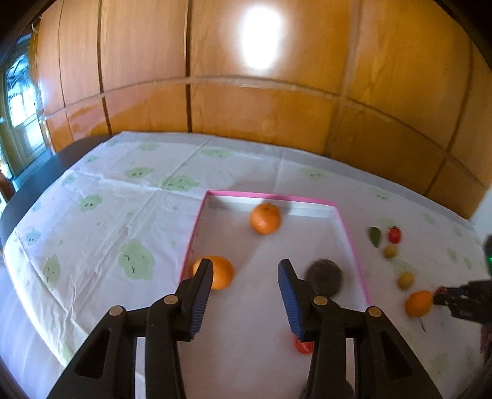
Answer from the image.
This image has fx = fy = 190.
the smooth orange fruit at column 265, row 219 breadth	3.9cm
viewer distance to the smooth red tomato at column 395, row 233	24.5cm
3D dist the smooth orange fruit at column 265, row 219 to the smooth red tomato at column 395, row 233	23.7cm
